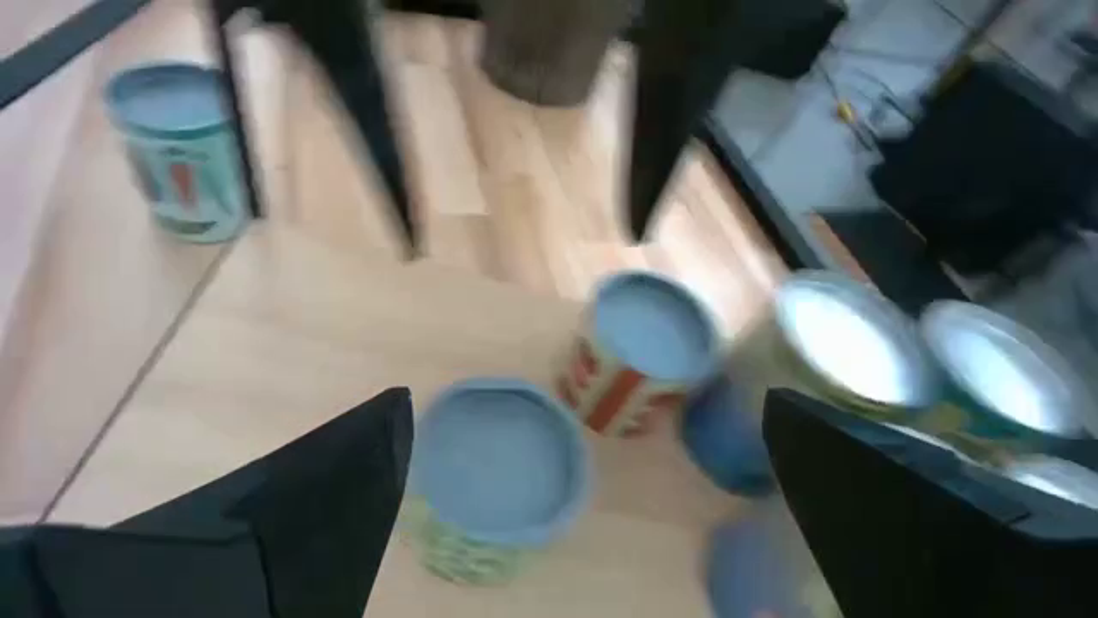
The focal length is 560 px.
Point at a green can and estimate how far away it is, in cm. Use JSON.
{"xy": [832, 345], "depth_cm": 22.4}
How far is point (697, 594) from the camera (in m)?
0.25
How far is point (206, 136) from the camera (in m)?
0.29
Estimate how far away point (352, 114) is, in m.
0.13
